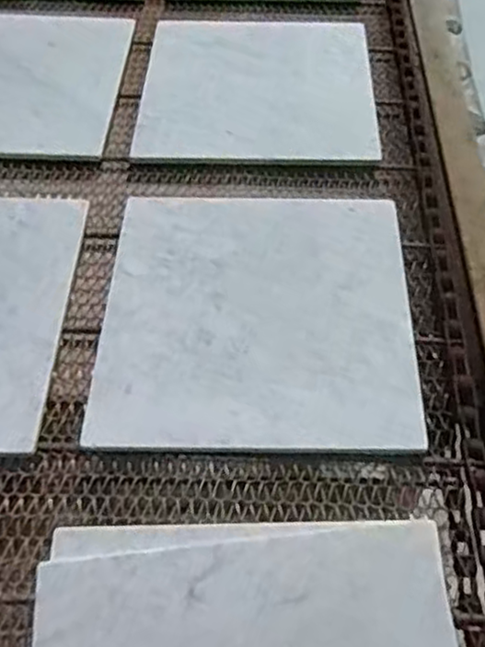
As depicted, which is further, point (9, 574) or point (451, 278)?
point (451, 278)

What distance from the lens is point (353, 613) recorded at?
513mm

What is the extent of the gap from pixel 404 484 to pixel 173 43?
68.2 centimetres

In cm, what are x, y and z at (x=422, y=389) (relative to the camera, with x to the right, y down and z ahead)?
(16.8, 6.2, 64.2)

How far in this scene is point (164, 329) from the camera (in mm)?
675

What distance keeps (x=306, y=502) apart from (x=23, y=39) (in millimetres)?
743

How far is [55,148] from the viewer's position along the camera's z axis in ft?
2.75

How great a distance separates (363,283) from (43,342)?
0.32m

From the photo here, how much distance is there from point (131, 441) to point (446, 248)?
0.39 meters

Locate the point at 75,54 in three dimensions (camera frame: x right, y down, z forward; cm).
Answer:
(-22.7, -36.7, 93.7)

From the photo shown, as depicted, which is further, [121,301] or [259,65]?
[259,65]

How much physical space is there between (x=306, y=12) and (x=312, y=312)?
56.8cm

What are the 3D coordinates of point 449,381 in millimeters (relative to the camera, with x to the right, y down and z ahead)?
(194, 54, 644)

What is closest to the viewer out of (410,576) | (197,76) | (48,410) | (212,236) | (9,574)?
(410,576)

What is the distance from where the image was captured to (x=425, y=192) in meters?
0.79

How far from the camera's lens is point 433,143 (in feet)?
2.73

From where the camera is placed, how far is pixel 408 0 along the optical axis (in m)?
1.02

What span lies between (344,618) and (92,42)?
795mm

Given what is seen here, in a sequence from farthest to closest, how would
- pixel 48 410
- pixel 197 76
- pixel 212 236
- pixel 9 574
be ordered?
pixel 197 76 > pixel 212 236 > pixel 48 410 > pixel 9 574

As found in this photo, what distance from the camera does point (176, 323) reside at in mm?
680

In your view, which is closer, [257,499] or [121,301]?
[257,499]

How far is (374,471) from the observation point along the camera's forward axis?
0.60 m

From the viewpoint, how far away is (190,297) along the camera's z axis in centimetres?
69.8
